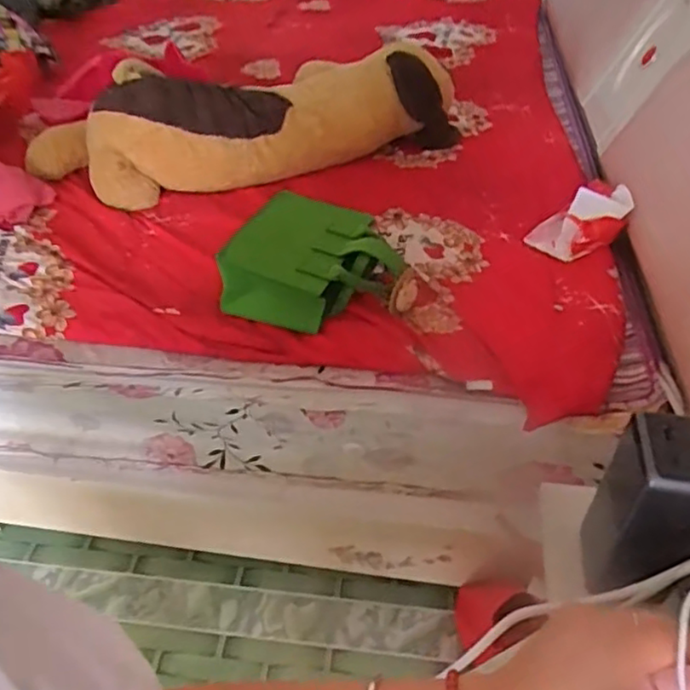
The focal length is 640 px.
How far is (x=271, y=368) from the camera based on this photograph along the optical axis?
0.947 metres

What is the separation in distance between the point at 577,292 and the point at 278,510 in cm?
59.6

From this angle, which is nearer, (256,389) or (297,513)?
(256,389)

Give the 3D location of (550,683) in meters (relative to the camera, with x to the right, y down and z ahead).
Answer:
(0.102, 0.168, 0.316)

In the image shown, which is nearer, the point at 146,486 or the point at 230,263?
the point at 230,263

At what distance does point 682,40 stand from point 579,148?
0.284 metres

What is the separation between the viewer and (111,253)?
1129mm

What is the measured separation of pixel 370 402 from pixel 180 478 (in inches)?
14.78

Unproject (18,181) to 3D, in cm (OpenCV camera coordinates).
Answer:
(-66.8, -33.6, 130.3)

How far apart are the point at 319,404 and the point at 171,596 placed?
551 millimetres

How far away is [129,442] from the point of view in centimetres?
107.6

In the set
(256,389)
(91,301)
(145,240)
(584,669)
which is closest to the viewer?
(584,669)

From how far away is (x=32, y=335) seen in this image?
0.986m

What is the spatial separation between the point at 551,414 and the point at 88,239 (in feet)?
2.800

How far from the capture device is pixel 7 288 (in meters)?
1.059

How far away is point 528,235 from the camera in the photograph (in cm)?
111.9

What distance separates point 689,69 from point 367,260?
68.0 cm

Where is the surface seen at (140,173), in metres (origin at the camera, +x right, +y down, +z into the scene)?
(-0.402, -0.338, 1.255)

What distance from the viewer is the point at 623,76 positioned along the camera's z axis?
1.407 m

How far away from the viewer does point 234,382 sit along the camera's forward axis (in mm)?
917

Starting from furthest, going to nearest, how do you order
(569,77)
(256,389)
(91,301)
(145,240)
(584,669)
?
(569,77)
(145,240)
(91,301)
(256,389)
(584,669)

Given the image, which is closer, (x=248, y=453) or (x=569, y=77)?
(x=248, y=453)

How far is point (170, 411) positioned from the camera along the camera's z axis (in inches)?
38.97
